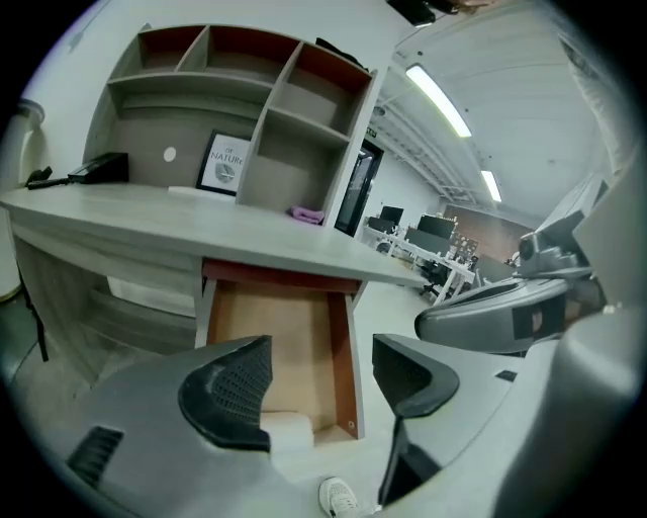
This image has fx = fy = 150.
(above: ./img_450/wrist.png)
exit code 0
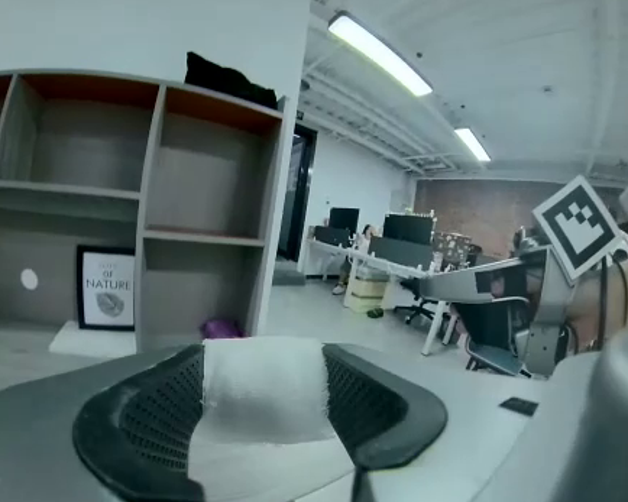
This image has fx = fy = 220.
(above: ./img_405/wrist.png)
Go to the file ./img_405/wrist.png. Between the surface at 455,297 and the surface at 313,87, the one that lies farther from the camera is the surface at 313,87.
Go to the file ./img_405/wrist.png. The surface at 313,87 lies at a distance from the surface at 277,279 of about two hundred eighty centimetres.
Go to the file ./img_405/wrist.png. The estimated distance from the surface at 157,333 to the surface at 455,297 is sixty-one centimetres.
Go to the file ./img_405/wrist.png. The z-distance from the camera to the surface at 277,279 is three hundred forty-four centimetres.
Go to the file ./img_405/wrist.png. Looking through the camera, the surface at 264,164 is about forty-eight centimetres away.
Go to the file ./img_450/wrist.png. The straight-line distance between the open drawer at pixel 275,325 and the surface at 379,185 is three hundred ninety-three centimetres.
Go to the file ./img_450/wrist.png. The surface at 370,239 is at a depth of three hundred eighty-one centimetres.
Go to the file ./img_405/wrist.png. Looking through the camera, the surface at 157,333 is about forty-four centimetres away.
